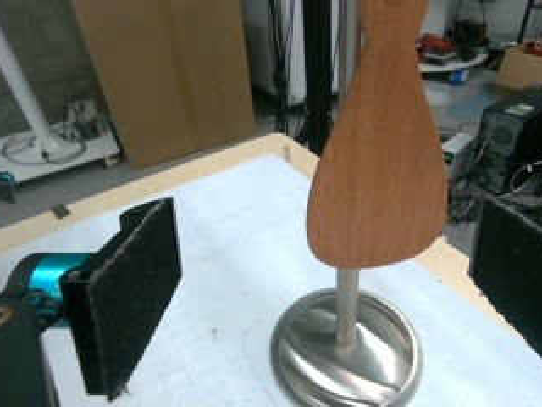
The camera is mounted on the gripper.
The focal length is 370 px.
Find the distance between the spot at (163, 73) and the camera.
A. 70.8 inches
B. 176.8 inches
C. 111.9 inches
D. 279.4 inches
A. 70.8 inches

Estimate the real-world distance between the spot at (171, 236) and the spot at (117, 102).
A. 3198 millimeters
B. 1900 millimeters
B. 1900 millimeters

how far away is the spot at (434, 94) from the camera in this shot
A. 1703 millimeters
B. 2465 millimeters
B. 2465 millimeters

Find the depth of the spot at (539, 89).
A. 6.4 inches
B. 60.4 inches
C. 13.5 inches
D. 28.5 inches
B. 60.4 inches

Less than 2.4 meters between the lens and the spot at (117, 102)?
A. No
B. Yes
B. Yes

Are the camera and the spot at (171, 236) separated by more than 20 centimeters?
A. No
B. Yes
A. No

